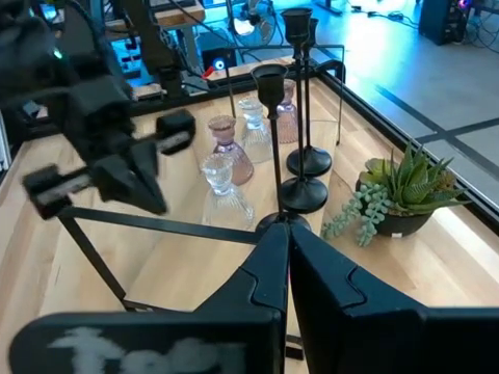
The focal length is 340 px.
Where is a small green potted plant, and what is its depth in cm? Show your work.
Position in the image: (404, 188)
Edge pixels: (337, 215), (453, 174)
Size in the image = sqrt((453 - 337)^2 + (215 - 174)^2) = 123 px
Real size: about 14.7 cm
Depth = focal length * real size / size in the image = 340 * 14.7 / 123 = 40.6 cm
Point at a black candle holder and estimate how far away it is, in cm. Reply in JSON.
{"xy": [268, 74], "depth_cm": 37.1}
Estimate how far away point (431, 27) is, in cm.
335.1
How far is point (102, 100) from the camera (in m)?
0.32
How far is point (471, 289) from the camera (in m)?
0.38
